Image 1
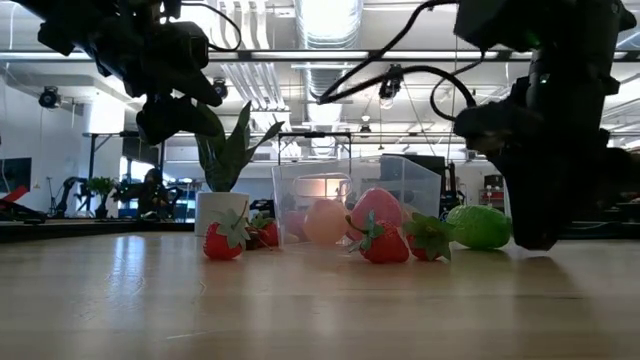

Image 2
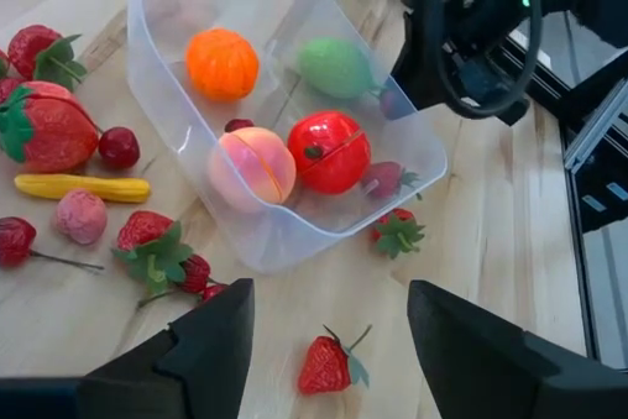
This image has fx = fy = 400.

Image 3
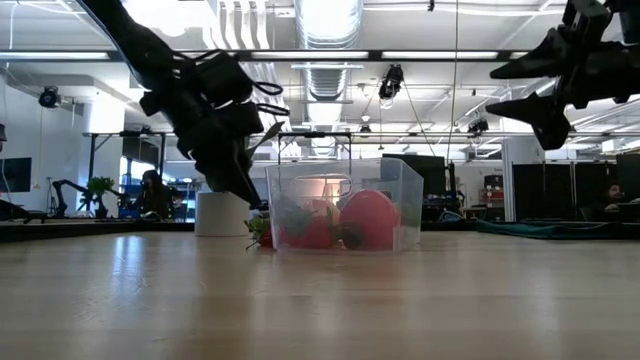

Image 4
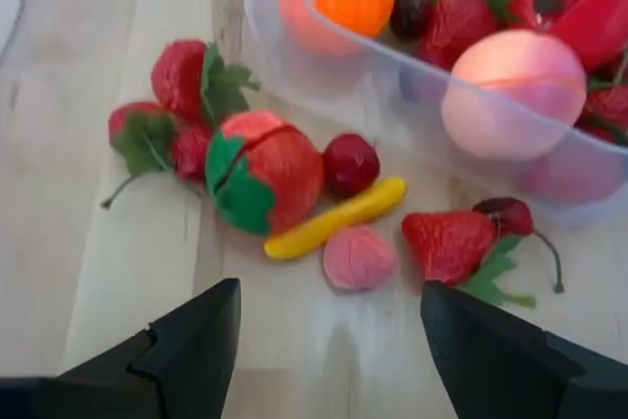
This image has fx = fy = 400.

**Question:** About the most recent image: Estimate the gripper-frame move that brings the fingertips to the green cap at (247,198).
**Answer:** 0.027 metres to the left / 0.018 metres up / 0.036 metres forward

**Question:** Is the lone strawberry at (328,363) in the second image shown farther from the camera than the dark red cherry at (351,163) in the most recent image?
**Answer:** yep

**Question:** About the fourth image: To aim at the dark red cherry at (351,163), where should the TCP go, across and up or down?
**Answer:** 0.012 metres to the right / 0.024 metres up

